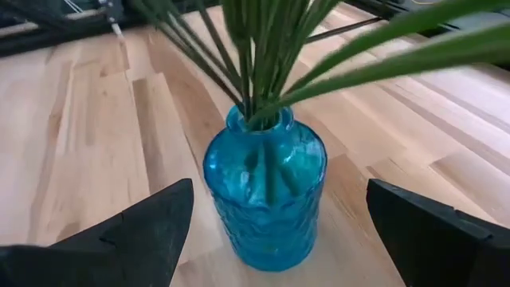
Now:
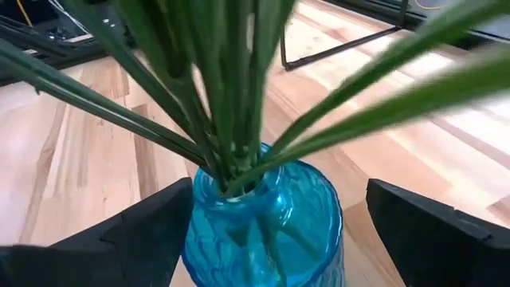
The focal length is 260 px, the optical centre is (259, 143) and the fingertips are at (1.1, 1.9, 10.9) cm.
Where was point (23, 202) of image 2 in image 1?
[36, 161]
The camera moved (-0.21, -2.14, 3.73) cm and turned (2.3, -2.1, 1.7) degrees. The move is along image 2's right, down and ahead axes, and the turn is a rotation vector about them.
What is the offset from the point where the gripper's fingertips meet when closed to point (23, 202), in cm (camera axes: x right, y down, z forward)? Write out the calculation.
In image 1: (36, 161)
Lens distortion: small
Without the rotation = (36, 161) rotated by (-2.3, 2.1, -1.7) degrees = (52, 177)
Disparity in x = 52 - 23 = 29 px
Pixels from centre = 52 - 259 = -207 px
Depth = (focal length * move right - pixels from centre * move ahead) / disparity = (260 * (-0.21) - (-207) * 3.73) / 29 = (-54.6 - (-772.11)) / 29 = 717.51 / 29 = 24.7 cm
Right of the camera ~ -22.8 cm
Down from the camera ~ 5.6 cm
From the fingertips = (right, down, depth) - fingertips = (-22.8, 5.6, 24.7) - (1.1, 1.9, 10.9) = (-23.9, 3.7, 13.8) cm
If I closed now, would that point be between the fingertips? no
